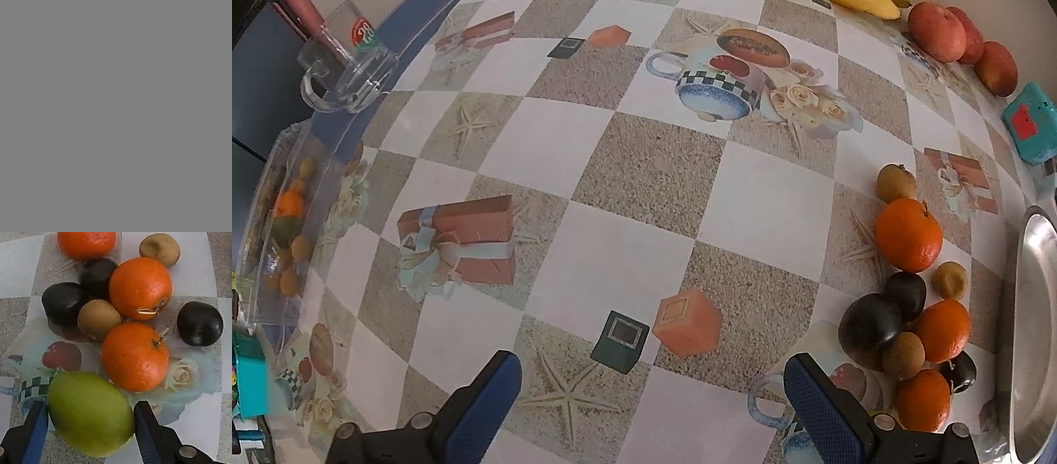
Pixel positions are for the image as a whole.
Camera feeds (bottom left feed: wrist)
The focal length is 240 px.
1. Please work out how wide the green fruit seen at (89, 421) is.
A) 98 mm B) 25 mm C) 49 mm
C) 49 mm
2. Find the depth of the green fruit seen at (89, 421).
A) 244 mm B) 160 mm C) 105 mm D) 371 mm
C) 105 mm
